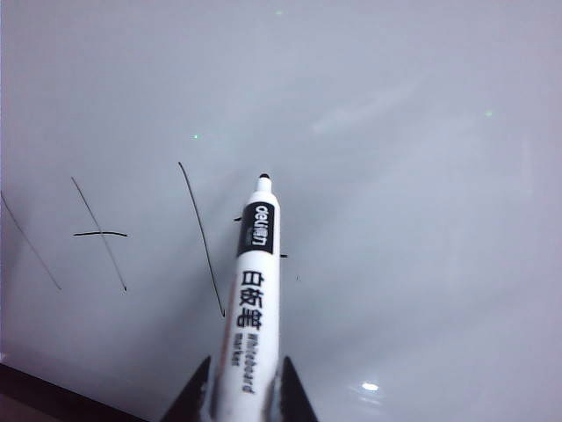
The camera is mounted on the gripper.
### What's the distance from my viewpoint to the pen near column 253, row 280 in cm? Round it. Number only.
12

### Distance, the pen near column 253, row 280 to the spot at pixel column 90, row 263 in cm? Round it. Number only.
27

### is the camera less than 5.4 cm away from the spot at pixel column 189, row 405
No.

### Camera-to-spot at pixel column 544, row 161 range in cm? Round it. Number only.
15

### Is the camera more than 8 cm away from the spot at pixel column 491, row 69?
Yes.

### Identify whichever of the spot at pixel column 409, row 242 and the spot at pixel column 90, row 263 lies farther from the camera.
spot at pixel column 90, row 263

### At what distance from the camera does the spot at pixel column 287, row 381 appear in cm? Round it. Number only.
9

